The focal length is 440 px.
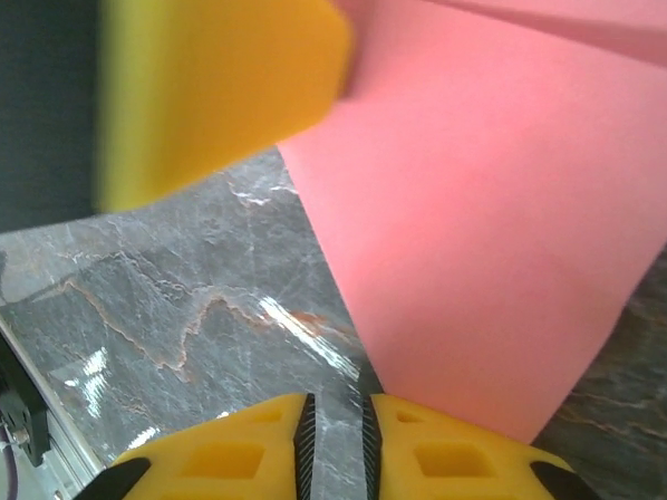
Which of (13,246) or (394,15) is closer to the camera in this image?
(394,15)

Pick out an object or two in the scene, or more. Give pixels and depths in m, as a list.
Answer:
- paper (503, 231): 0.066 m

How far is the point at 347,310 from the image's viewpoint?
0.09m

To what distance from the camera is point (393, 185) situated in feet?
0.25

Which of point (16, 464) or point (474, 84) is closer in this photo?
point (474, 84)

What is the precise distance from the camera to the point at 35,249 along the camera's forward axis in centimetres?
22.2

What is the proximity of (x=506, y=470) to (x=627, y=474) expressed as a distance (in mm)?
19

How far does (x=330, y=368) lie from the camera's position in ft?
0.33

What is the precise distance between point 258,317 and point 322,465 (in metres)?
0.04

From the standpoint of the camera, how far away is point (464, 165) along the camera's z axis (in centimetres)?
6.8

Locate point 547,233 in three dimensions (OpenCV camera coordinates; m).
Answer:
(0.031, -0.002, 0.062)

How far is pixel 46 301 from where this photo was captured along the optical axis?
23.2 cm

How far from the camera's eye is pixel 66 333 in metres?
0.22

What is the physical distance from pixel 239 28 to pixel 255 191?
0.181 feet

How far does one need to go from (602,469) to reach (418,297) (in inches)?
1.50

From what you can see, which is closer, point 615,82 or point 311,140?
point 615,82

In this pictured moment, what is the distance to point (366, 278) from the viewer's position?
8.6 cm

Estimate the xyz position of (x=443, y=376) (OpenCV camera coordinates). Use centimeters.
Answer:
(2.0, 2.3, 8.0)
